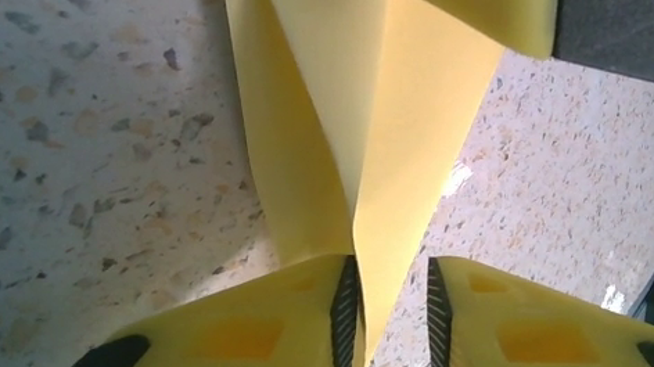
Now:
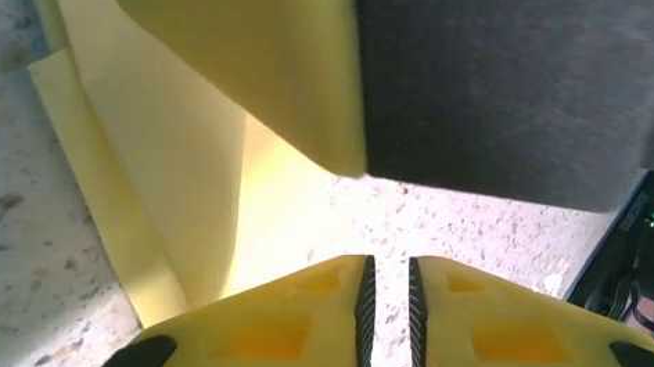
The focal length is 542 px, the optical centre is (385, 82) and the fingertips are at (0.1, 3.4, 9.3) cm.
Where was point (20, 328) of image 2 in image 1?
[204, 237]
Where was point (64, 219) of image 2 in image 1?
[238, 143]
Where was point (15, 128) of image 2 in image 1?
[211, 54]
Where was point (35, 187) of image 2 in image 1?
[222, 110]
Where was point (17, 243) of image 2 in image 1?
[207, 158]
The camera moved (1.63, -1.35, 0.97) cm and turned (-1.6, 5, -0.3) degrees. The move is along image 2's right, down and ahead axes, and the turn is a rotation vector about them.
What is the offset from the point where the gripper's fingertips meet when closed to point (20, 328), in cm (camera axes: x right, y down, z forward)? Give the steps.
Match in image 1: (204, 237)
Lens distortion: small
Corrected for the turn = (204, 237) rotated by (1.6, -5, 0.3) degrees = (151, 225)
Shift in x = 151 − 20 = 131 px
Pixels from centre = 151 − 385 = -234 px
Depth = (focal length × move right − pixels from centre × move ahead) ÷ shift = (542 × 1.63 − (-234) × 0.97) ÷ 131 = (883.46 − (-226.98)) ÷ 131 = 1110.44 ÷ 131 = 8.5 cm
Right of the camera = (x − centre x) × depth ÷ focal length = (20 − 385) × 8.5 ÷ 542 = -5.7 cm
Down from the camera = (y − centre y) × depth ÷ focal length = (328 − 82) × 8.5 ÷ 542 = 3.9 cm
Offset = (right, down, depth) − fingertips = (-5.7, 3.9, 8.5) − (0.1, 3.4, 9.3) = (-5.8, 0.5, -0.8) cm
Between the fingers? no
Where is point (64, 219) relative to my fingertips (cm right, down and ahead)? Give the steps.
Match in image 1: (238, 143)
Lens distortion: small
Corrected for the turn = (238, 143) rotated by (1.6, -5, 0.3) degrees = (186, 128)
Shift in x = 186 − 64 = 122 px
Pixels from centre = 186 − 385 = -199 px
Depth = (focal length × move right − pixels from centre × move ahead) ÷ shift = (542 × 1.63 − (-199) × 0.97) ÷ 122 = (883.46 − (-193.03)) ÷ 122 = 1076.49 ÷ 122 = 8.8 cm
Right of the camera = (x − centre x) × depth ÷ focal length = (64 − 385) × 8.8 ÷ 542 = -5.2 cm
Down from the camera = (y − centre y) × depth ÷ focal length = (219 − 82) × 8.8 ÷ 542 = 2.2 cm
Offset = (right, down, depth) − fingertips = (-5.2, 2.2, 8.8) − (0.1, 3.4, 9.3) = (-5.3, -1.2, -0.5) cm
Between the fingers? no
